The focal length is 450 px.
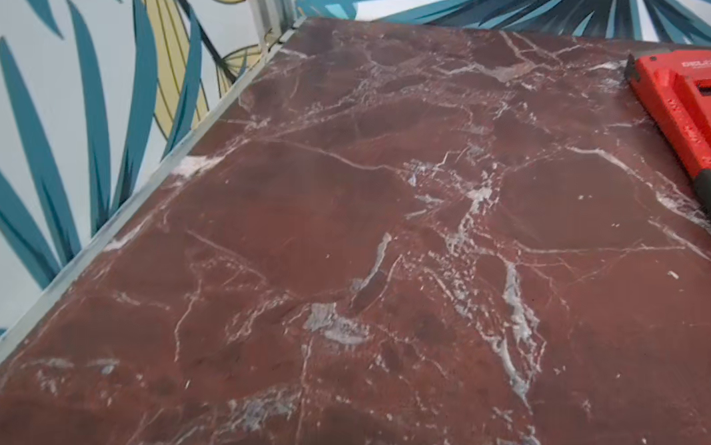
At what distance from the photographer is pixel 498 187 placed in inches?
10.00

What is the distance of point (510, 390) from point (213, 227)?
0.18 meters

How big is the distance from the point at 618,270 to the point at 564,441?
0.285ft

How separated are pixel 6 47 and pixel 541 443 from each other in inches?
13.20

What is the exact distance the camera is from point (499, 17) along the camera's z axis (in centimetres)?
41.9

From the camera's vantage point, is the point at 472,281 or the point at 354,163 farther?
the point at 354,163

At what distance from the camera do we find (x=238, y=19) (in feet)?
1.50

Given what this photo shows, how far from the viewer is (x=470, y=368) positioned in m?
0.18

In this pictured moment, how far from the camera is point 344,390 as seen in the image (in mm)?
187

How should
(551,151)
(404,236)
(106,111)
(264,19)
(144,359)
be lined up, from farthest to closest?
(264,19) → (106,111) → (551,151) → (404,236) → (144,359)

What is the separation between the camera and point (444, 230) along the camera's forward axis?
239 mm

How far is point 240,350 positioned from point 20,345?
10.7 centimetres

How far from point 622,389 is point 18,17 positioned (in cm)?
36.2

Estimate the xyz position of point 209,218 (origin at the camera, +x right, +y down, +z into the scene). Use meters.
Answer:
(-0.083, -0.002, 0.267)

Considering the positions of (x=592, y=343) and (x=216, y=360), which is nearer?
(x=592, y=343)

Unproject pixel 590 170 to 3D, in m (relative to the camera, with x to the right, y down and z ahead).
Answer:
(0.140, -0.029, 0.254)

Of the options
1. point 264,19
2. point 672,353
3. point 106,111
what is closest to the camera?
point 672,353

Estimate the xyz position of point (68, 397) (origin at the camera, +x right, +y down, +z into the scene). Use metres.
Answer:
(-0.123, 0.071, 0.204)

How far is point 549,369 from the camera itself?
180 mm

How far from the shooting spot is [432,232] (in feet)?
0.78

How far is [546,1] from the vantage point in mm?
396

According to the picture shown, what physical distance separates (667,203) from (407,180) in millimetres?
144

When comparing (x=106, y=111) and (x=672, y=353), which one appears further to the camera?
(x=106, y=111)
